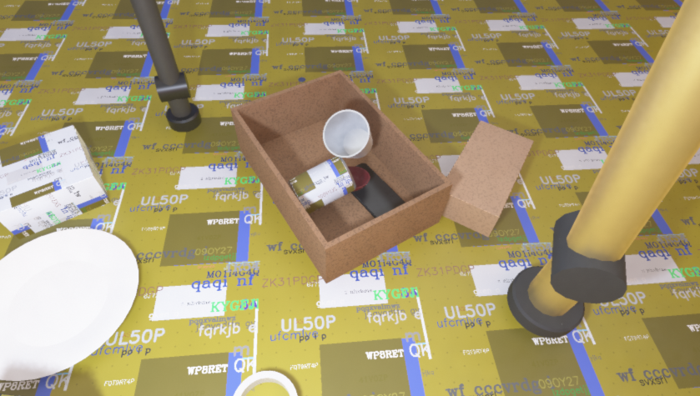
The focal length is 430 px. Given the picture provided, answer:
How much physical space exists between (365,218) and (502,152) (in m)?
0.314

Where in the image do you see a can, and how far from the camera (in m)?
(323, 184), 0.768 m

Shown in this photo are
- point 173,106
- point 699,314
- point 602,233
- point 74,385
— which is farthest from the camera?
point 173,106

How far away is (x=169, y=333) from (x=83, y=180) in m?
0.331

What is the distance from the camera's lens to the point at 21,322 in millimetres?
693

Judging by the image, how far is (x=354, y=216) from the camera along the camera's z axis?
2.777 ft

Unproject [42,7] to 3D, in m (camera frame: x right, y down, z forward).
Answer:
(-0.921, -0.570, 1.273)

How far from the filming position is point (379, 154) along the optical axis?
93.3cm

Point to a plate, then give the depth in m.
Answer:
(60,301), 0.717 m

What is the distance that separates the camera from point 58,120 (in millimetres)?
985

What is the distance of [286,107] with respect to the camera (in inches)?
36.25

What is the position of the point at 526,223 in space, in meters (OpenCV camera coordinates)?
(0.355, 0.052, 0.854)

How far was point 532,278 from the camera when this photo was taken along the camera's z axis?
74.0 centimetres

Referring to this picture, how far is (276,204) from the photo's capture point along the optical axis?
849 mm

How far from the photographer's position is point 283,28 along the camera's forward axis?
1.251 meters

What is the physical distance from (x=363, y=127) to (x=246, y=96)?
0.381 metres

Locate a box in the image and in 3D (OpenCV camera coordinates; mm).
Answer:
(485,177), at (265, -41, 834)

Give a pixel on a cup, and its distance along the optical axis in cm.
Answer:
(347,134), 86.0 cm

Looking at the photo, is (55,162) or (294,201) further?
(55,162)

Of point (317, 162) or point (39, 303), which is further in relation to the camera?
point (317, 162)

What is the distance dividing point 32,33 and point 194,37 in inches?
17.59
